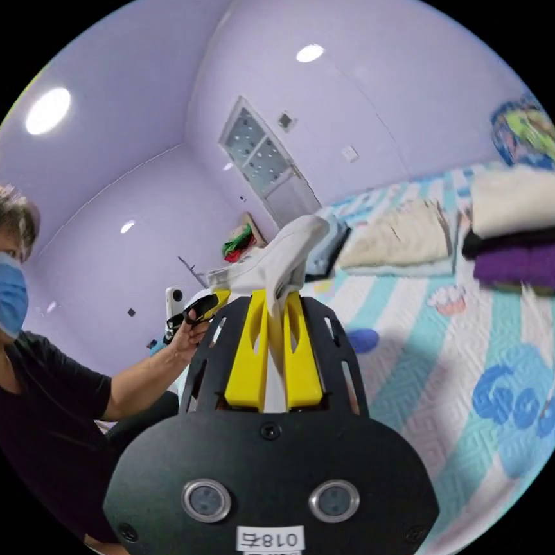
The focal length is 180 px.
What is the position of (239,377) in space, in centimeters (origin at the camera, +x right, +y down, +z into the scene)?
(-1.5, 3.8, 6.3)

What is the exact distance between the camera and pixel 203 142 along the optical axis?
2.187 m

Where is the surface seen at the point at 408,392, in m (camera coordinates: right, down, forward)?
(0.189, 0.158, 0.187)

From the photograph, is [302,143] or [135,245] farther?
[135,245]

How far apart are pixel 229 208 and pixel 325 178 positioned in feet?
6.241

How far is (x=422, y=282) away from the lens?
0.324m

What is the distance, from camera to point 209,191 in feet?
8.988

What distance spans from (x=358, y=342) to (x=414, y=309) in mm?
132

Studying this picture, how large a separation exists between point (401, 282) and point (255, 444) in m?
0.448

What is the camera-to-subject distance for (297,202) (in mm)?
1895

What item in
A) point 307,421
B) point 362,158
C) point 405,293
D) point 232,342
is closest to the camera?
point 307,421

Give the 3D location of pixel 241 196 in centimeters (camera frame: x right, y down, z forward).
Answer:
(-52.4, -118.2, 250.9)

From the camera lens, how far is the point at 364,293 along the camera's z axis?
423 mm

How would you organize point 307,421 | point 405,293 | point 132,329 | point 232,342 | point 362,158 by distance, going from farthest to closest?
point 132,329, point 362,158, point 405,293, point 232,342, point 307,421

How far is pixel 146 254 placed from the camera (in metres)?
2.288

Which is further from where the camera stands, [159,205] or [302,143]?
[159,205]

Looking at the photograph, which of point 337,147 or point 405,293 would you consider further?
point 337,147

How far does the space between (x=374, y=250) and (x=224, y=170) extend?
262.6 centimetres

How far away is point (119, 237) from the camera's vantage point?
2.096 m

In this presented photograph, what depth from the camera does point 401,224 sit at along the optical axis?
0.464 meters

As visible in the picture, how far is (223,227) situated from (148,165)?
1755mm

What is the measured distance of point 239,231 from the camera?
103.97 inches

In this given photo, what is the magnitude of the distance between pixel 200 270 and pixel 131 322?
133.2cm
